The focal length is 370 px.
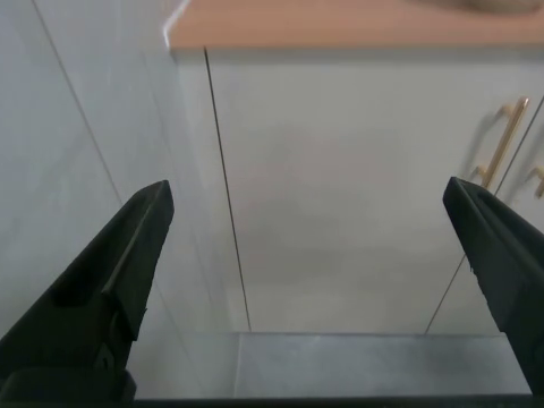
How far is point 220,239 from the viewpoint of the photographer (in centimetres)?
61.6

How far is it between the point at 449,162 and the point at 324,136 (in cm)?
16.6

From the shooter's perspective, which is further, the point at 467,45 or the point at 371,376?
the point at 371,376

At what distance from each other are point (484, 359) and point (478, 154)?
661mm

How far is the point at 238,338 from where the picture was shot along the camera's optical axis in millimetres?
886

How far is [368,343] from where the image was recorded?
907 mm

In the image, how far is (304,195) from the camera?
50.8 centimetres

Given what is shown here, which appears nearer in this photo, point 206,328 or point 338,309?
point 206,328

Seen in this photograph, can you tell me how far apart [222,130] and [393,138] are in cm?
20.6

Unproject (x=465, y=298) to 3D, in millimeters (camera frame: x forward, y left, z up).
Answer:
(681, -366, -179)

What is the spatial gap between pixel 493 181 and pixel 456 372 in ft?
1.920

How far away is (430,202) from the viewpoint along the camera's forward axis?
51.1 cm

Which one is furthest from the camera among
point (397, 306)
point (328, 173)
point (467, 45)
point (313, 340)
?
point (313, 340)

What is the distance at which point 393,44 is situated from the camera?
13.96 inches

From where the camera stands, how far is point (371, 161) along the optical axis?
0.464m

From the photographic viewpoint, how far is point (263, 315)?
2.518 ft

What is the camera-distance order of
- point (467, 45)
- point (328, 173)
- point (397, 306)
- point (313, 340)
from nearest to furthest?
1. point (467, 45)
2. point (328, 173)
3. point (397, 306)
4. point (313, 340)

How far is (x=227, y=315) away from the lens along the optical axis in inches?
29.65

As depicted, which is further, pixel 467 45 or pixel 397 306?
pixel 397 306

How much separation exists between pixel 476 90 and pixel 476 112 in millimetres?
30

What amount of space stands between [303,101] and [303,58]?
0.048 meters

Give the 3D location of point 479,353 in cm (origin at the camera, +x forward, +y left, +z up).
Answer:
(88.0, -51.2, -36.7)

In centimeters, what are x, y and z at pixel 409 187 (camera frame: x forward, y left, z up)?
(49.3, -18.6, 2.2)
